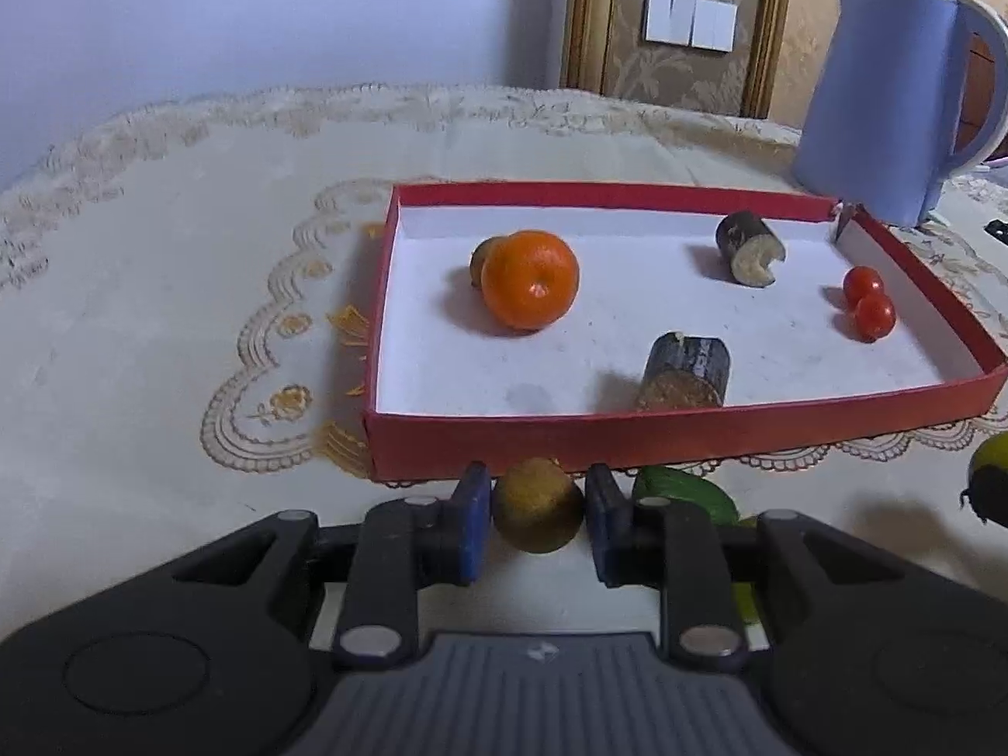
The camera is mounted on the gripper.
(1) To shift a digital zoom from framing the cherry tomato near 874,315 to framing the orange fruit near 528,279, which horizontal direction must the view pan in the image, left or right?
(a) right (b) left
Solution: b
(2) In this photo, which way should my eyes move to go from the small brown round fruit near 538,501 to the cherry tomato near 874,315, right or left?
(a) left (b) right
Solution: b
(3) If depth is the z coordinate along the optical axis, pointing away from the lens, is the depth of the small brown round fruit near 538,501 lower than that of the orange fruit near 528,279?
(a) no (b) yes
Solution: b
